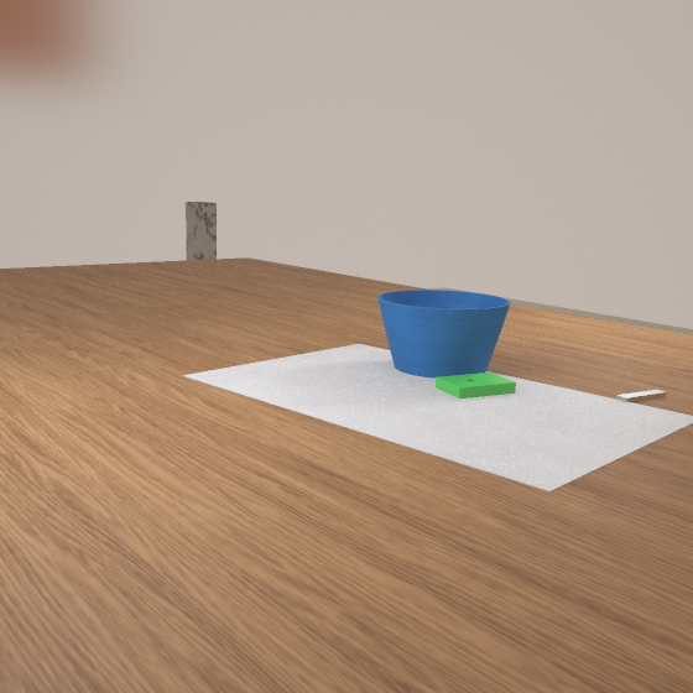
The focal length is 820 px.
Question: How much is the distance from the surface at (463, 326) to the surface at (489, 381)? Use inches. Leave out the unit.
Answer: 2.9

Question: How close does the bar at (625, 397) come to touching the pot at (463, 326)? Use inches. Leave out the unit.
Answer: 6.1

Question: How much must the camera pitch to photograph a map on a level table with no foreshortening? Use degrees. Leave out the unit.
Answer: 78

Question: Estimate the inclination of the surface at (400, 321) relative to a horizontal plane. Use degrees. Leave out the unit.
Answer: 75

